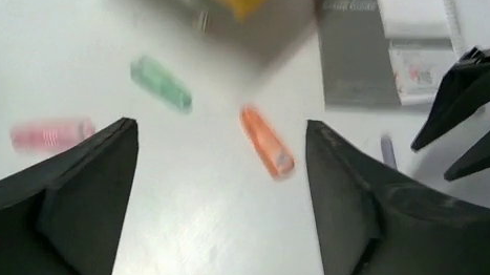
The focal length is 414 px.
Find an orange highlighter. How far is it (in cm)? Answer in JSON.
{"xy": [266, 139], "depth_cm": 43.8}
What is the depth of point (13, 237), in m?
0.07
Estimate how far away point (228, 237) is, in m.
0.39
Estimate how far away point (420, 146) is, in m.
0.36
